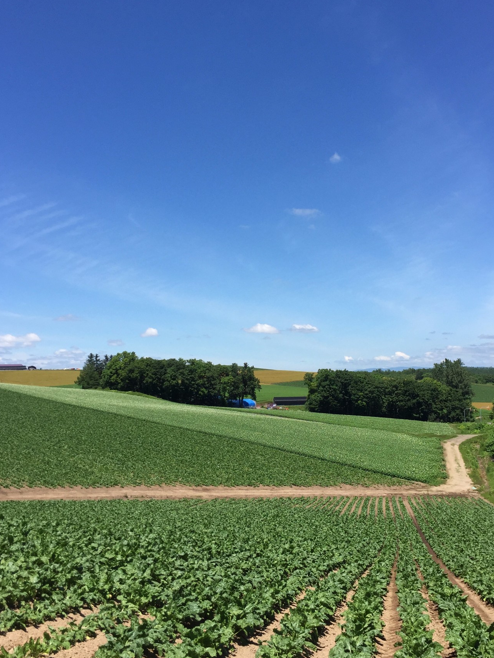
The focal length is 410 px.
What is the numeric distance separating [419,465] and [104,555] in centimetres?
4944

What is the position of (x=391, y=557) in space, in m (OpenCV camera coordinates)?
(6.75, 10.67, 19.61)

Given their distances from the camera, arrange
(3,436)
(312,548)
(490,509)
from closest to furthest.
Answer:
(312,548)
(490,509)
(3,436)

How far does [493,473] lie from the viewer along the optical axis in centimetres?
5315

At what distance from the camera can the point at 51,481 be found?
1350 inches

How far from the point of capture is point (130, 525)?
62.4ft

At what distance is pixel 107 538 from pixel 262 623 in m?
6.52

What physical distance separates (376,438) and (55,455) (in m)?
48.7

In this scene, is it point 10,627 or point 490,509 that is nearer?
point 10,627

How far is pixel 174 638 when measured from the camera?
9.03 metres

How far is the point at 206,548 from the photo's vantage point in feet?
51.7

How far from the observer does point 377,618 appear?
11413mm

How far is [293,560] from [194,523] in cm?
749

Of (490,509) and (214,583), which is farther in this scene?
(490,509)

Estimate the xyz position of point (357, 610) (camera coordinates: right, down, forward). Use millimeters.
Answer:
(3081, 7831, 11802)

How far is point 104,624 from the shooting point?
8694 mm

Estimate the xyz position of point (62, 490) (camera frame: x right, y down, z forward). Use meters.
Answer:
(-14.24, 12.55, 33.52)

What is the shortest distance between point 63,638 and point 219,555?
7727 mm

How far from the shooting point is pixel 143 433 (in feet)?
172

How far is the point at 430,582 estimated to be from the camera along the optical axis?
15648 millimetres

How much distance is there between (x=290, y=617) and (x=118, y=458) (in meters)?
34.6

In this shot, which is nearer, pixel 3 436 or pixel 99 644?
pixel 99 644

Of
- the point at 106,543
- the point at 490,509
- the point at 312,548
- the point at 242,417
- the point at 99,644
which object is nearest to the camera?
the point at 99,644
